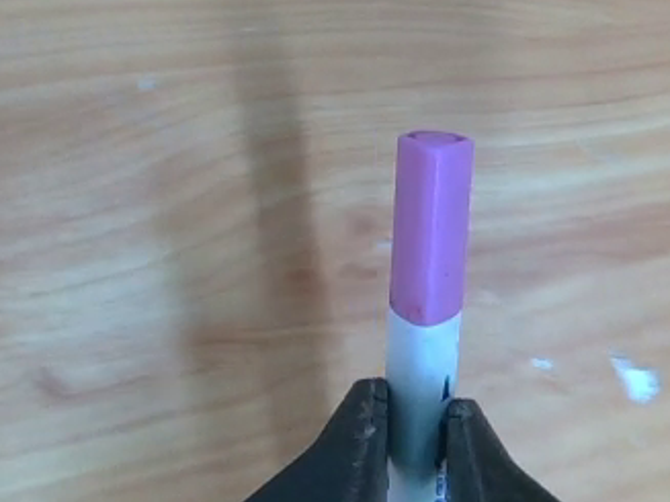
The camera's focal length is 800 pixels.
[request] Range to the white marker located at [421, 365], in centimetres? Leave out the unit.
[reply] 13.4
[request] Calculate the distance from the point at [488, 113] to the white marker located at [421, 365]. (Unit: centimetres) Leave out the unit.
[reply] 8.0
[request] farther from camera: the point at [431, 308] or the point at [85, 416]?
[reply] point at [85, 416]
[request] Find the depth of the point at [56, 212]. (Unit: centimetres) Leave out the unit.
[reply] 17.9
[request] Give me the depth of the point at [488, 113]. (Unit: centimetres) Leave out the unit.
[reply] 19.1
[request] What is the depth value of the point at [111, 349], in centimetres? Leave out the unit.
[reply] 18.4
[request] Tell me how far into the scene the point at [519, 396] sits, measured from the camera. (Unit: centimetres) Leave out the unit.
[reply] 20.0
